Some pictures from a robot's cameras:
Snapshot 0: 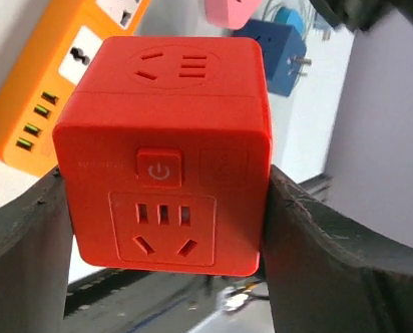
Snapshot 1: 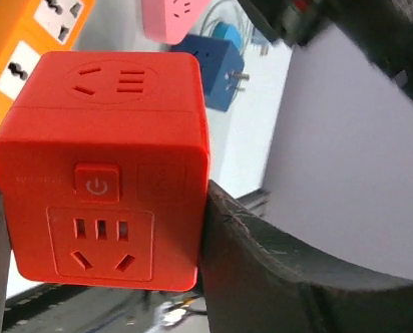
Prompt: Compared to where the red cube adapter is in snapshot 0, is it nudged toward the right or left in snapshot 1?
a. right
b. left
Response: b

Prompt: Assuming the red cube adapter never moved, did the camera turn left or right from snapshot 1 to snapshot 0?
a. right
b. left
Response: b

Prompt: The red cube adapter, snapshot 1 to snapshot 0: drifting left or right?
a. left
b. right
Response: b

